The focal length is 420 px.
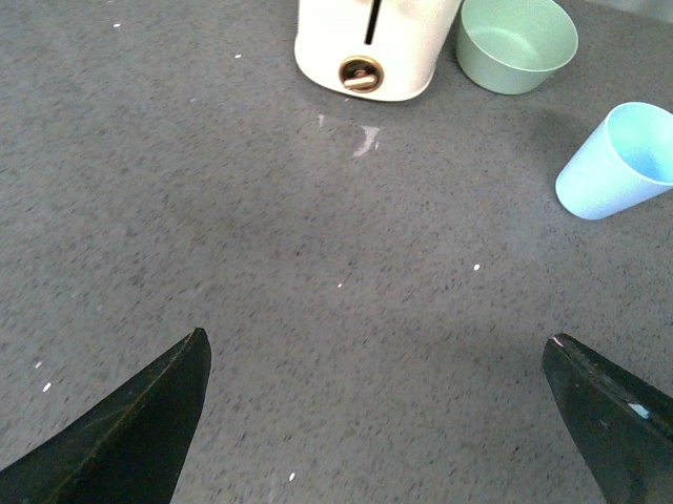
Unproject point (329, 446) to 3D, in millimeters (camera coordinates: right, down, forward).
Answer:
(-4, 126, 279)

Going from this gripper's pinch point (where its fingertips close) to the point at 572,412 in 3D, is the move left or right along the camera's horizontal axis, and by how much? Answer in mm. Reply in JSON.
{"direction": "right", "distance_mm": 42}

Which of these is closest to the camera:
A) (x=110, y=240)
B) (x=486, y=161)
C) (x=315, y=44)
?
(x=110, y=240)

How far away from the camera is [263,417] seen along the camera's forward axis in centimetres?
28.2

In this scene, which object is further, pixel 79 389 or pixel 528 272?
pixel 528 272

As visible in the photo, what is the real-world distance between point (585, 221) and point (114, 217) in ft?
1.316

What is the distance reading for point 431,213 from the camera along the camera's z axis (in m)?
0.359

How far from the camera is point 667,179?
336 millimetres

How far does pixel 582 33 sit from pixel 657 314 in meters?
0.329

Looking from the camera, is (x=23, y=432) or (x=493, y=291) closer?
(x=23, y=432)

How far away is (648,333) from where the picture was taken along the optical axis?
0.342 m

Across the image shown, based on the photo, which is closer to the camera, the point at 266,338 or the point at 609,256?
the point at 266,338

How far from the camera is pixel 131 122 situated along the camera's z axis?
359mm

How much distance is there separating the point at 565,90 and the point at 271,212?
13.22 inches

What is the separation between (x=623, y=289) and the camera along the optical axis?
1.164 feet

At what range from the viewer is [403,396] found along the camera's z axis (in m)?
0.298

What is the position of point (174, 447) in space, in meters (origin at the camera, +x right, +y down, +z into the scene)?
(-0.032, 0.038, 0.083)

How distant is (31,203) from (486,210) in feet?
1.215

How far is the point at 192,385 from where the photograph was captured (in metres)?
0.090

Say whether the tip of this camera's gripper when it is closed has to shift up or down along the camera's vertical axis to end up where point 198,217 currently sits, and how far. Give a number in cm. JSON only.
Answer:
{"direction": "up", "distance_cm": 5.3}

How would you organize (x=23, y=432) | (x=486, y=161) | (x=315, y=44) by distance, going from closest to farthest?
(x=23, y=432)
(x=315, y=44)
(x=486, y=161)

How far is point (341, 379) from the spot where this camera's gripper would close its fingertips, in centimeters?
20.7

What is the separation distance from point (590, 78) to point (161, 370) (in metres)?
0.523

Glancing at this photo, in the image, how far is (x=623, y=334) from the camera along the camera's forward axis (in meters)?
0.339

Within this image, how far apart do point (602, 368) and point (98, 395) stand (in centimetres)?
29.3

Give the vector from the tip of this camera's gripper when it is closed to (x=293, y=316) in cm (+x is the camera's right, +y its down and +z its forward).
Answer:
(-4.0, 2.2, 21.0)

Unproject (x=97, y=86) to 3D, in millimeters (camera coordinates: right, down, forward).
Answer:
(-212, -152, 369)
